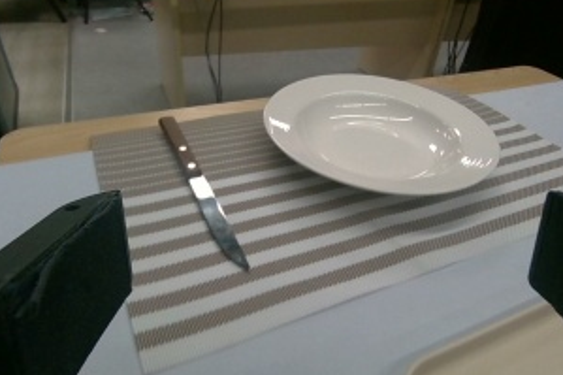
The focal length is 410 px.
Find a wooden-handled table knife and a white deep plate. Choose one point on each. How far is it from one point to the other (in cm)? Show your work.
Wooden-handled table knife: at (204, 195), depth ≈ 32.7 cm
White deep plate: at (379, 132), depth ≈ 41.9 cm
Gap across the image ≈ 17.3 cm
Depth gap = 41.9 − 32.7 = 9.2 cm
Distance = √(gap across the image² + depth gap²) = √(17.3² + 9.2²) = 19.6 cm
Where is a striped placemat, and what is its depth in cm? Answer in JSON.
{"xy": [339, 245], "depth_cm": 29.8}
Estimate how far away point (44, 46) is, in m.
2.438
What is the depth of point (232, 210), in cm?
32.0
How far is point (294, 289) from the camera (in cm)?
26.4
